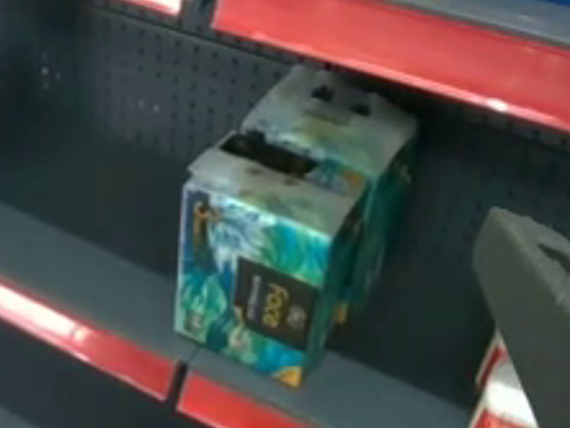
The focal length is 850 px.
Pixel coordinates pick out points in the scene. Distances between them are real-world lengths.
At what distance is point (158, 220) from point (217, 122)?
12.9 cm

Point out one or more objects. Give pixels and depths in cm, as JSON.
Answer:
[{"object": "green box", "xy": [290, 217], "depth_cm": 67.9}]

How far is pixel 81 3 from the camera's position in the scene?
946mm

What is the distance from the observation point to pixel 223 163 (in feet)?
2.339

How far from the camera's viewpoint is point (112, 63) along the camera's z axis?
3.191 feet

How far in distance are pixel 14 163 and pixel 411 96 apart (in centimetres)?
44.5

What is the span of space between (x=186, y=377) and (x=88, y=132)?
1.247 feet

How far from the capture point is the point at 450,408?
2.634 ft

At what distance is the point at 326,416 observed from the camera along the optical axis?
2.511 ft

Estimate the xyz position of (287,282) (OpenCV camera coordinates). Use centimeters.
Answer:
(-0.1, 5.7, 71.3)

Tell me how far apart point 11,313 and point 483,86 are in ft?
1.706

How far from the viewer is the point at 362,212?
74.0 cm

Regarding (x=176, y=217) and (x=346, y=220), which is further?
(x=176, y=217)

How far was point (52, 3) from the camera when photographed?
37.78 inches

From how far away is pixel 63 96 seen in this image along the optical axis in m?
1.025

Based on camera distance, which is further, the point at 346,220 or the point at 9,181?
the point at 9,181

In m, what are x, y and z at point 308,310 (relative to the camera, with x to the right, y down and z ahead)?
(0.016, 0.081, 0.723)
